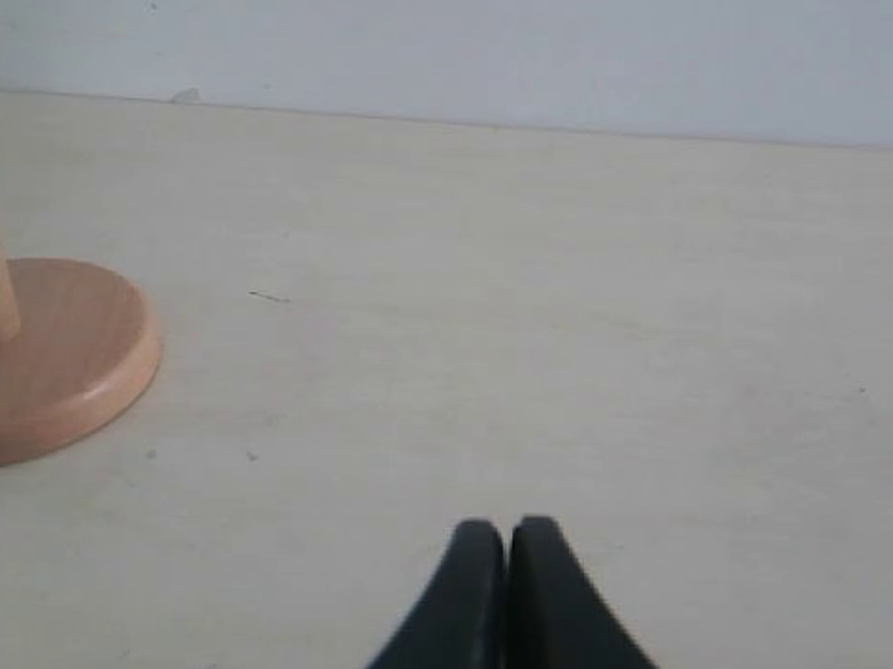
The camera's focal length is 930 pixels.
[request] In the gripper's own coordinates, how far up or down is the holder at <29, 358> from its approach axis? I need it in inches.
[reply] down 2.8 inches
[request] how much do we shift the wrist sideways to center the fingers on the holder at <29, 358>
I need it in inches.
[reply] left 7.8 inches
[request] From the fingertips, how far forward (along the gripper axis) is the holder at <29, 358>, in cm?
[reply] roughly 26.2 centimetres
